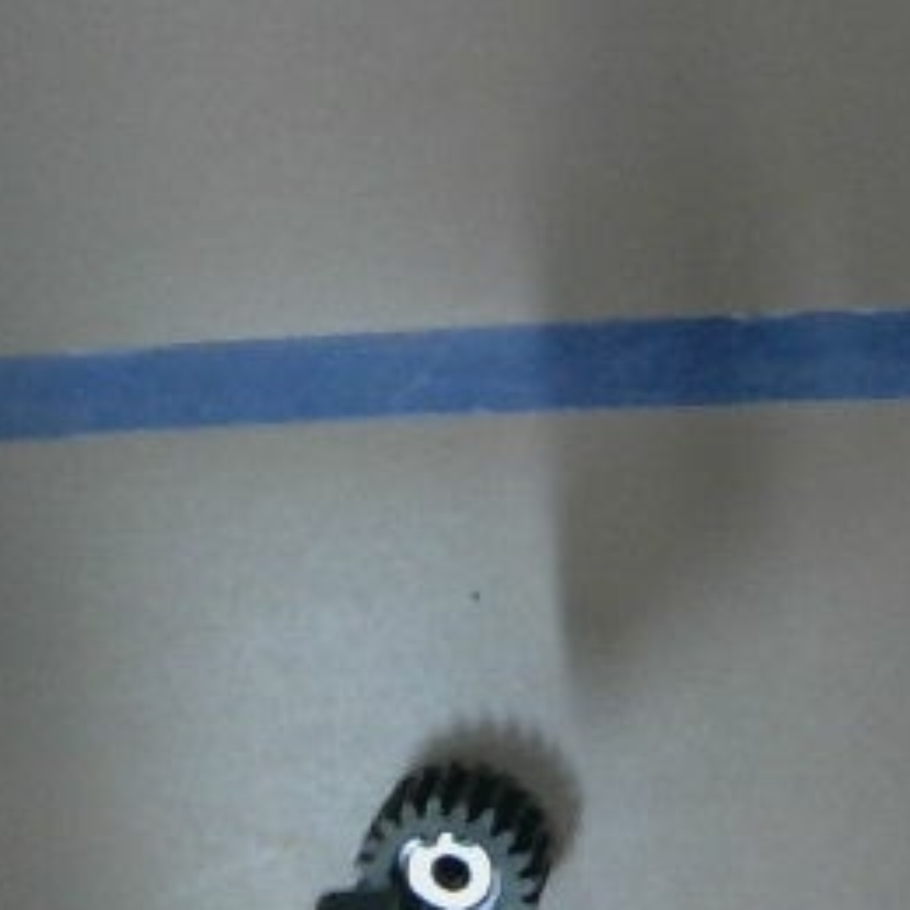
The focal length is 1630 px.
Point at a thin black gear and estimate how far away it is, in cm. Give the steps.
Location: (477, 806)
Edges: (370, 834), (538, 895)
Size in pixels = √((538 - 370)² + (895 - 834)²) = 179 px
True size ≈ 2.1 cm
Distance = focal length · true size / size in pixels = 1630 · 2.1 / 179 = 19.1 cm
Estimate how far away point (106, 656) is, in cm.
19.9
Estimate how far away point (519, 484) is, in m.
0.187
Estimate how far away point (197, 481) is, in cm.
19.3
